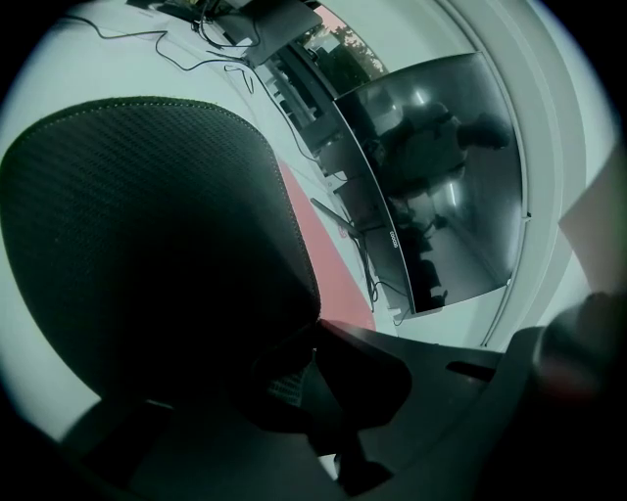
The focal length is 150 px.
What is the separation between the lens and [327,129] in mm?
334

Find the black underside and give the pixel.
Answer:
(148, 246)

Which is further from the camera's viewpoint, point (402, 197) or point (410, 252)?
point (410, 252)

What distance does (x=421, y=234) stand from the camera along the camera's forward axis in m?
0.29

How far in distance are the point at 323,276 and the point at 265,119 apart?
306mm

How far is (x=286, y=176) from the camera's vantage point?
0.22 meters

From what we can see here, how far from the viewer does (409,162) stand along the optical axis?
0.23 metres

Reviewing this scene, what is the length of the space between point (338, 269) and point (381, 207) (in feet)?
0.53

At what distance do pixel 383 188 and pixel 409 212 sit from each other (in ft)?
0.26

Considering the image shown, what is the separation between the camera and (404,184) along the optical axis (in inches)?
9.98

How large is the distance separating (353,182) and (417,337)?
975mm

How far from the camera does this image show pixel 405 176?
0.24 metres

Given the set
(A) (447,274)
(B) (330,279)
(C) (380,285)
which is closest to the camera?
(B) (330,279)

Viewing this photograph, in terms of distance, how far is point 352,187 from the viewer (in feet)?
1.27

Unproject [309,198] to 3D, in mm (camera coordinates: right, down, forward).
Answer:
(-10, -93, 266)

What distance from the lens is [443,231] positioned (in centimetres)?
27.2

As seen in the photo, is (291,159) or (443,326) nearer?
(291,159)

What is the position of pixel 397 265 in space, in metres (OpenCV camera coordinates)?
(0.279, 0.058, 0.463)
